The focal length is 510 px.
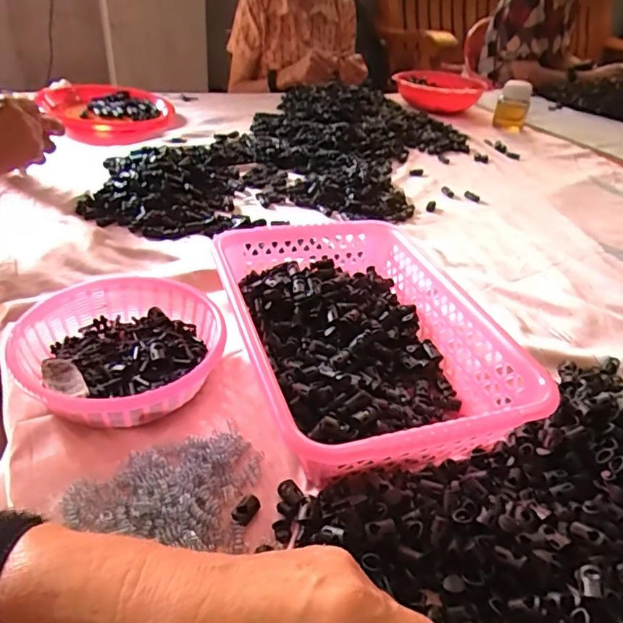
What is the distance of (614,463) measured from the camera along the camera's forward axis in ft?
1.20

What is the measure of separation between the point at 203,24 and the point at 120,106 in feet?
5.12

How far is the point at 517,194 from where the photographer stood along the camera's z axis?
90.2 centimetres

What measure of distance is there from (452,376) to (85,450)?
320mm

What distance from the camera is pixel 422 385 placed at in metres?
0.46

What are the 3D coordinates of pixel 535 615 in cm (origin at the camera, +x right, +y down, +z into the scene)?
(13.1, 17.7, 29.6)

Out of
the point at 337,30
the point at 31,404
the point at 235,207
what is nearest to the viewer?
the point at 31,404

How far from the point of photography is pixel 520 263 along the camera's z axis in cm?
68.9

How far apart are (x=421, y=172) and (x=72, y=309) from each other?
687 mm

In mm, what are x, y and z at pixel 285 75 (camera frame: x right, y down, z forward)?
(-75, -670, 1440)

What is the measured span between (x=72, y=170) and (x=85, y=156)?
6.9 centimetres

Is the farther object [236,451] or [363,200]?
[363,200]

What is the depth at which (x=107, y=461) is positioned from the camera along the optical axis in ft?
1.23

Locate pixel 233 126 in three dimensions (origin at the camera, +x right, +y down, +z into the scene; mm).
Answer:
(-161, -382, 1047)

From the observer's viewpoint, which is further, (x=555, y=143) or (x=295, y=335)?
(x=555, y=143)

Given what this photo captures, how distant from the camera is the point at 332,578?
205 millimetres

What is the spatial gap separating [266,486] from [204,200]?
0.48m

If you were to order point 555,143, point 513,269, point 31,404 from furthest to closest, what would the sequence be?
point 555,143
point 513,269
point 31,404

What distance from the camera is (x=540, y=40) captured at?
5.399ft

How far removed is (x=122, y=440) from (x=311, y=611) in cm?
25.4

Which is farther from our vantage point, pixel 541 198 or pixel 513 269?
pixel 541 198

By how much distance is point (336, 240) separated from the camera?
1.883 feet

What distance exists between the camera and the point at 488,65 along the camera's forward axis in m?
1.84
